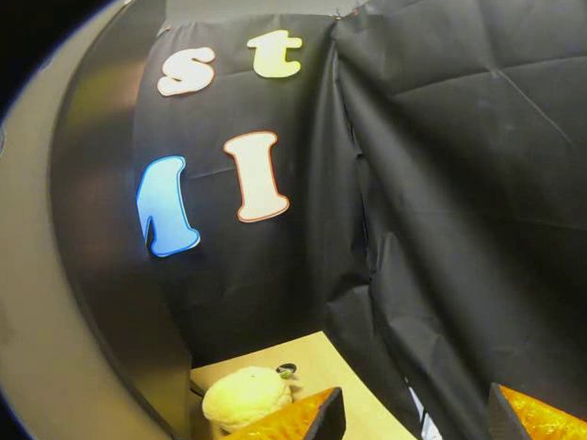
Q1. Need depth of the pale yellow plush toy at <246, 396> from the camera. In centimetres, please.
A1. 44.8

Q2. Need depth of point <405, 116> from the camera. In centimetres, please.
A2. 70.2

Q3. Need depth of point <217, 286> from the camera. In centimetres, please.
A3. 87.3

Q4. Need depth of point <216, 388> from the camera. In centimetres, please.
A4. 48.2

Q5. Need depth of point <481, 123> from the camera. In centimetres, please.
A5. 49.6

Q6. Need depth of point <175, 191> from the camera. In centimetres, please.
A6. 81.1

